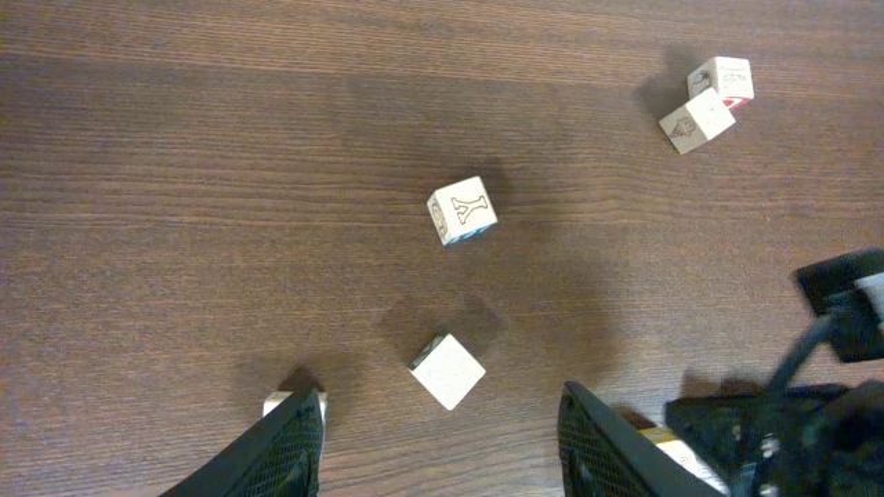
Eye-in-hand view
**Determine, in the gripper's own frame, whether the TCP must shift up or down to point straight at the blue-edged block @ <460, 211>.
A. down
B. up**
A

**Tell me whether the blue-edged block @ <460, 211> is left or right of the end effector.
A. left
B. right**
B

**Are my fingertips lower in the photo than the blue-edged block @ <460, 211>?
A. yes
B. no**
A

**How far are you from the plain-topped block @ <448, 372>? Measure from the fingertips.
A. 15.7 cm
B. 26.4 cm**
A

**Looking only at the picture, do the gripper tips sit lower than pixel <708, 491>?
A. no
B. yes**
A

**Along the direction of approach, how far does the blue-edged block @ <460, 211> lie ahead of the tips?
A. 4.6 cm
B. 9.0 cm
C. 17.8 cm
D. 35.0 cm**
C

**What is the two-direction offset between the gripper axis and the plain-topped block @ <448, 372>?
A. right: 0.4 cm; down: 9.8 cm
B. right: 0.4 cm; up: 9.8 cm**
A

